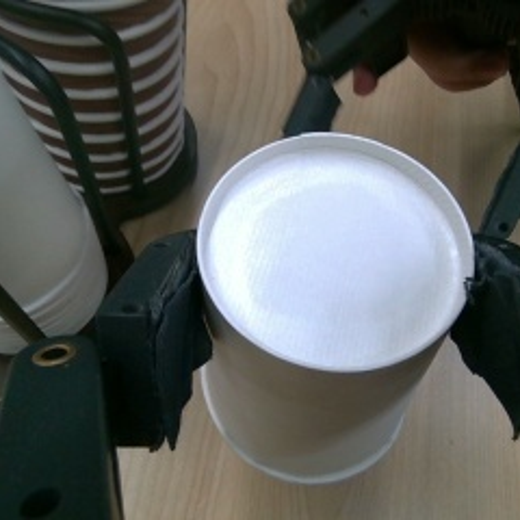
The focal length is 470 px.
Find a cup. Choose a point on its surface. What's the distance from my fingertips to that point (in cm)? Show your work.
Where the fingertips would meet: pixel (323, 268), depth ~ 11.2 cm
Cup: pixel (334, 241), depth ~ 9.6 cm
Forward = object depth - fingertip depth = 9.6 - 11.2 = -1.6 cm
Right of the fingertips ~ 0.1 cm
Down from the fingertips ~ -0.6 cm
Distance = sqrt(forward**2 + right**2 + down**2) = sqrt((-1.6)**2 + 0.1**2 + (-0.6)**2) = 1.7 cm
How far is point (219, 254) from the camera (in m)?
0.093
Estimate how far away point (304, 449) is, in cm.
11.7
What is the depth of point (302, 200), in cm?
10.0
